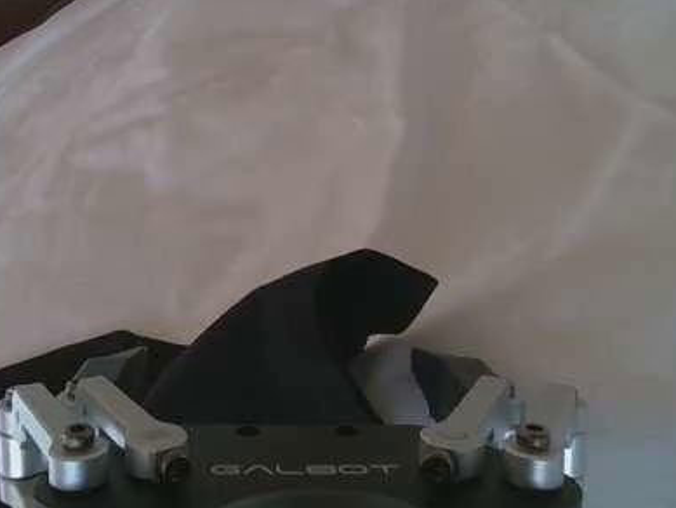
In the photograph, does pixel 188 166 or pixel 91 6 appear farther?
pixel 91 6

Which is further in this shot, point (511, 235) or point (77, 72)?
point (77, 72)

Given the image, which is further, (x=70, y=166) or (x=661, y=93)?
(x=70, y=166)

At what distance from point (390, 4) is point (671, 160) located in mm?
266

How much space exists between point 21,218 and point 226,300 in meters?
0.274

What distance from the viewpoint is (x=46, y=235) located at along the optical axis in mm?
473

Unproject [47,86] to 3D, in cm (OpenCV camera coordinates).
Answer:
(-35.7, -20.7, 79.0)

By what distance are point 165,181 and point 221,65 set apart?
13.0 cm

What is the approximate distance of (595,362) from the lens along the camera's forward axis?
0.198m

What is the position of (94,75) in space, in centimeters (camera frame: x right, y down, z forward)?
(-26.3, -19.3, 70.2)

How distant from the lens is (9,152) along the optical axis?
68.3 centimetres

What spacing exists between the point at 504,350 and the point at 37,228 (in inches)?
15.33

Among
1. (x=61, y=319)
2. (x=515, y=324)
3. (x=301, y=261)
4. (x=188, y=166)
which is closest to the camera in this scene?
(x=515, y=324)

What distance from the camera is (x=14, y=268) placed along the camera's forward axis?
46.3 cm

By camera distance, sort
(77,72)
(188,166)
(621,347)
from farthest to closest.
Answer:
1. (77,72)
2. (188,166)
3. (621,347)

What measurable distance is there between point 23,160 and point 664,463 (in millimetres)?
612

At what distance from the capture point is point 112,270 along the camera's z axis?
40.3cm

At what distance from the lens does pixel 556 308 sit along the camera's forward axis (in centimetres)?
21.7

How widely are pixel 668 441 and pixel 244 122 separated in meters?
0.330

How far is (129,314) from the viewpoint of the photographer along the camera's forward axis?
365 mm

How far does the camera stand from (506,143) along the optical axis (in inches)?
12.36

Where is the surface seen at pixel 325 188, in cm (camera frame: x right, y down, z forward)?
(-0.7, -3.4, 35.4)

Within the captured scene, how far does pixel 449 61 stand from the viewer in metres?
0.379
